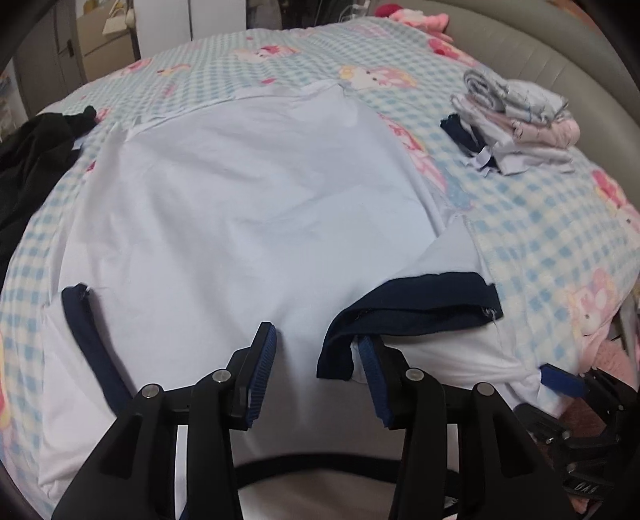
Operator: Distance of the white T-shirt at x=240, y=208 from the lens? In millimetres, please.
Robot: 170
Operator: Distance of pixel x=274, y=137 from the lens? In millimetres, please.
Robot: 239
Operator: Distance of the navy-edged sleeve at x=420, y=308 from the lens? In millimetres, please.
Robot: 112
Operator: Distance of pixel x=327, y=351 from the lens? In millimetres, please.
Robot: 111
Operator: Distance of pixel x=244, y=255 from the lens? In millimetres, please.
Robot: 148
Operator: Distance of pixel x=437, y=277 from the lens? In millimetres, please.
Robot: 126
